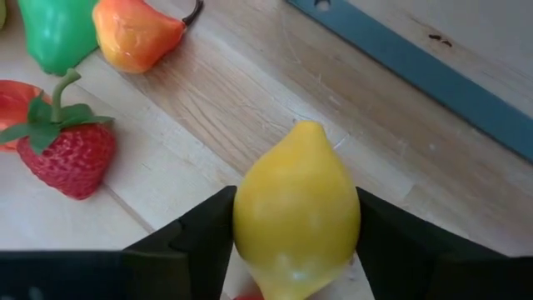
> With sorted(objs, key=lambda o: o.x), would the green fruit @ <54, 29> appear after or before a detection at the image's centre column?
Before
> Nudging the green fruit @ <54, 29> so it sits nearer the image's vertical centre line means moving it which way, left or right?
Right
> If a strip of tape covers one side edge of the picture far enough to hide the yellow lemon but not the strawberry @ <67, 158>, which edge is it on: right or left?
Right
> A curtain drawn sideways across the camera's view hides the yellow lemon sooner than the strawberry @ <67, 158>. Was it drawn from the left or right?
Right
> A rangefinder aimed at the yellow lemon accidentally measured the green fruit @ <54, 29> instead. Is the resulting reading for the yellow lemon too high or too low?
Too high
